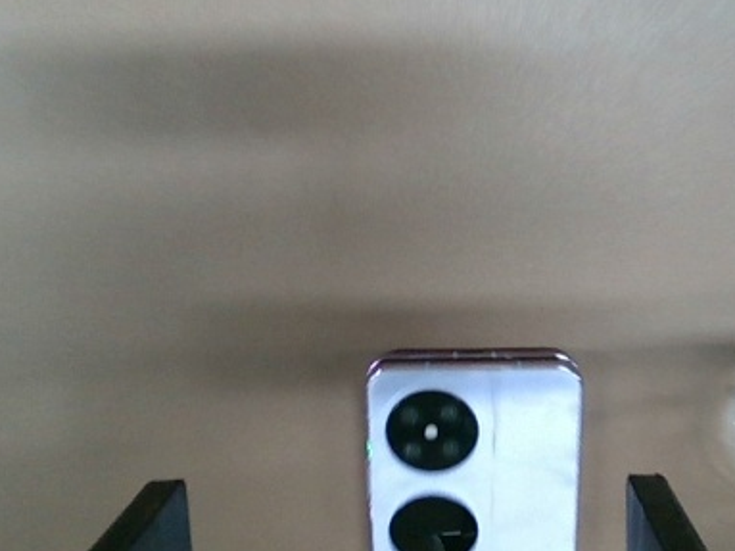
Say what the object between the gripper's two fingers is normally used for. making calls and taking photos
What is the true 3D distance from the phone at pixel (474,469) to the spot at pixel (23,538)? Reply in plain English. Around 6.8 in.
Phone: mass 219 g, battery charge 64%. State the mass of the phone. 219 g
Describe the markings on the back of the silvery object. two black circles
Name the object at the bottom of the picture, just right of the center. a phone
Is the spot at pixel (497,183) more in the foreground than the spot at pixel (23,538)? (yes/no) yes
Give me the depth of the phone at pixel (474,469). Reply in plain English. 10.2 in or so.
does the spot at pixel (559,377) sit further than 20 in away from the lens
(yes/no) no
